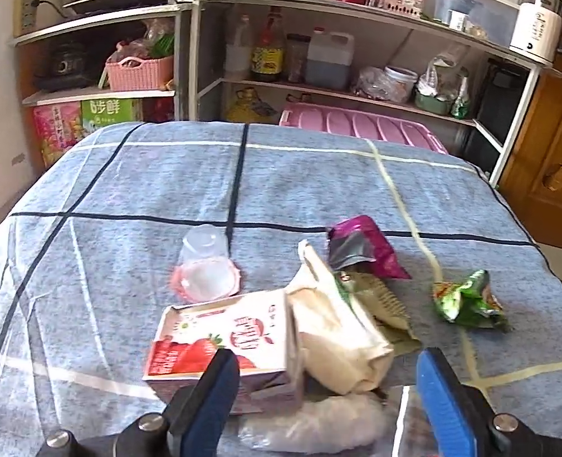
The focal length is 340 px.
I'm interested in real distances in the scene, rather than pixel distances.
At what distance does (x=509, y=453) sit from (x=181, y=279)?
21.4 centimetres

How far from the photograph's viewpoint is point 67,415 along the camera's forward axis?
0.468 ft

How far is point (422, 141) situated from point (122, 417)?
1.086 metres

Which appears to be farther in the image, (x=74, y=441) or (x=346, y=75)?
(x=346, y=75)

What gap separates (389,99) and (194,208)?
1035mm

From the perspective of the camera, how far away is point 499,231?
316 mm

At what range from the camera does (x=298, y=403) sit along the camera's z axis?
5.59 inches

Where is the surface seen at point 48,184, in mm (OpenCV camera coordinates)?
(-266, -57, 324)

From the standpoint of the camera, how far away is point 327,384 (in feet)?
0.520

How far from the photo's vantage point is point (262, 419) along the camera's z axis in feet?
0.472

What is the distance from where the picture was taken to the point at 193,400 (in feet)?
0.269

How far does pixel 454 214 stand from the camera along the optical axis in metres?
0.329

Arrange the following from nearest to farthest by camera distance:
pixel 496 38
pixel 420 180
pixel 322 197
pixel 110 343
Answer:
pixel 110 343
pixel 322 197
pixel 420 180
pixel 496 38

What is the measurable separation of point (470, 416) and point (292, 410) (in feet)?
0.323

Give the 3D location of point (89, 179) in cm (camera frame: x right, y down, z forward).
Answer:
(-21.1, -5.8, 33.2)

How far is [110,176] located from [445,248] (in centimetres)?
34.6

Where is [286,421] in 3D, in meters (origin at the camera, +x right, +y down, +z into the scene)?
(0.000, 0.088, 0.140)

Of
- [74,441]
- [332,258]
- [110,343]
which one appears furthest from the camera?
[332,258]

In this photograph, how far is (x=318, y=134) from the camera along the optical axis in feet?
1.485

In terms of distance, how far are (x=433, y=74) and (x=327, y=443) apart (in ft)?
3.897

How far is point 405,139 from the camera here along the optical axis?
1015mm

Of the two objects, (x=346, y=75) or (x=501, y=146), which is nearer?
(x=501, y=146)

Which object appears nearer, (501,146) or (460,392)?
(460,392)
